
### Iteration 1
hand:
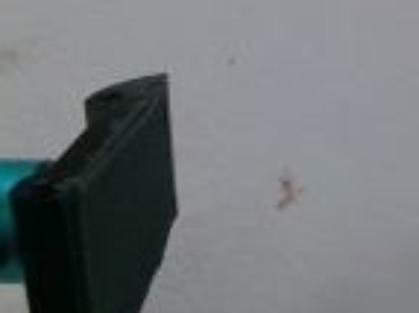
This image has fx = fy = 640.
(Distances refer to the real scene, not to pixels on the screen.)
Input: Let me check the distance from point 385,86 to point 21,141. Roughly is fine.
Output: Roughly 114 millimetres.
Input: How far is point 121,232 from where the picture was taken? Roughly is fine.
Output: Around 87 millimetres.
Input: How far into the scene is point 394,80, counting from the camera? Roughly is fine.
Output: I'd say 204 millimetres.

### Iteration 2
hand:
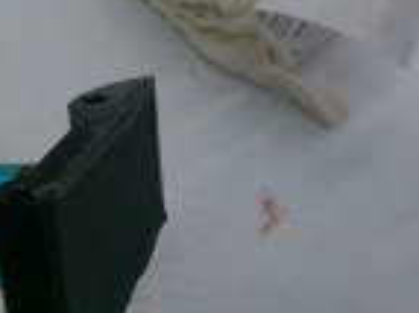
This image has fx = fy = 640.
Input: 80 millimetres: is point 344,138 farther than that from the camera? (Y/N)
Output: Y
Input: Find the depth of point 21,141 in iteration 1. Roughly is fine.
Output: 203 millimetres.
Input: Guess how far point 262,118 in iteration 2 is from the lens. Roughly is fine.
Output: About 186 millimetres from the camera.
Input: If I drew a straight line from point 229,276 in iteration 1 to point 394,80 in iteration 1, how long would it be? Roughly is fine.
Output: 85 millimetres or so.
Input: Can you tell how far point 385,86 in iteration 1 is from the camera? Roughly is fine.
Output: Point 385,86 in iteration 1 sits about 202 millimetres away.
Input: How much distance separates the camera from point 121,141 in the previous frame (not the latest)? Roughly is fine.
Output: Close to 86 millimetres.
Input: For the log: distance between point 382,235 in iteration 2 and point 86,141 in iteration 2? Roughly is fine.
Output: Roughly 101 millimetres in a straight line.
